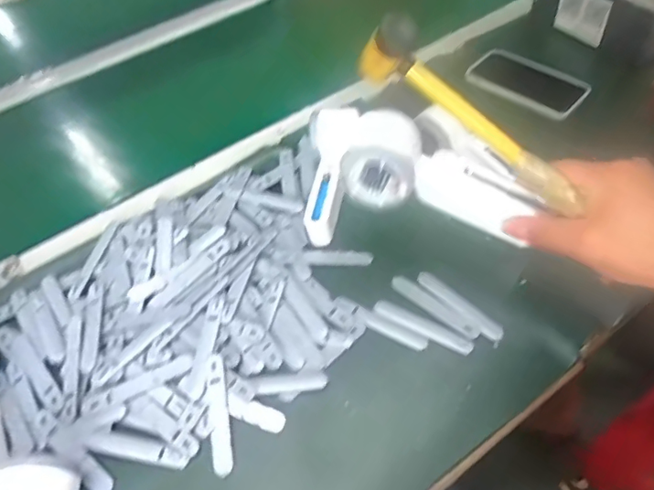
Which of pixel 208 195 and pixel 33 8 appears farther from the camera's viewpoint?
pixel 33 8

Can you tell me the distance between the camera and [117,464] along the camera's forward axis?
0.424 m

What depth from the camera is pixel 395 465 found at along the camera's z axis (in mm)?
397

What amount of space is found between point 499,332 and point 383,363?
4.23 inches

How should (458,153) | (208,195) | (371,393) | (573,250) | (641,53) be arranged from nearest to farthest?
(573,250) → (458,153) → (371,393) → (208,195) → (641,53)

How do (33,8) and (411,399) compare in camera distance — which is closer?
(411,399)

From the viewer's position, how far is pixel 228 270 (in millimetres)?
513

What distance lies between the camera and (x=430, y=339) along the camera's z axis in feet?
1.510

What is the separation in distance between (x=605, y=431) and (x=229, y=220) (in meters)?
0.883

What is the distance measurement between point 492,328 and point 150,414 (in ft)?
0.989

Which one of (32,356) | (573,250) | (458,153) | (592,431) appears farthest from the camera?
(592,431)

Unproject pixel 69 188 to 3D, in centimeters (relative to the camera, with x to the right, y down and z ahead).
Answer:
(-80.0, -17.5, 167.7)

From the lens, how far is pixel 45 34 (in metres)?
1.102

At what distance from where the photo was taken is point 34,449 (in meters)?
0.430

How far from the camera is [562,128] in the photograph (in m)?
0.676

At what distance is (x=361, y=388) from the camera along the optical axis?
441 mm

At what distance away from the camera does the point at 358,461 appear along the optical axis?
0.401m

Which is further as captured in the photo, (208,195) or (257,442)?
(208,195)

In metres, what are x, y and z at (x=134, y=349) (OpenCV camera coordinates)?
(-0.169, 0.093, 0.473)

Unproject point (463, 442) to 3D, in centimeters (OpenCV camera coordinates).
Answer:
(10.7, 15.5, 40.5)

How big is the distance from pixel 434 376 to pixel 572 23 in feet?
1.880

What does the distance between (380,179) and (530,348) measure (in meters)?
0.204

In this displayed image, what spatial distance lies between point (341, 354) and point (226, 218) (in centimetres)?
19.7
